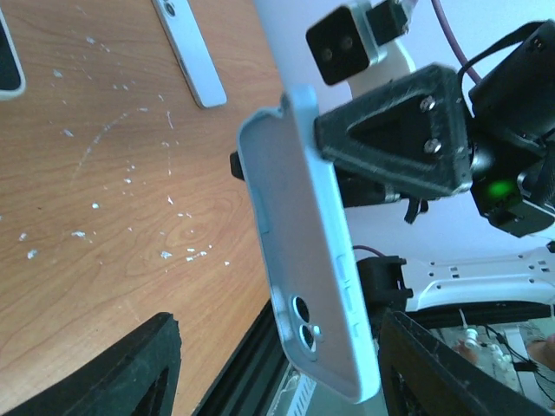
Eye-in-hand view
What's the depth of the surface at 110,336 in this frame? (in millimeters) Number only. 233
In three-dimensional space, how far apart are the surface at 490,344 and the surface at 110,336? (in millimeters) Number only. 793
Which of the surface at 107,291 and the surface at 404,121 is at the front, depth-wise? surface at 404,121
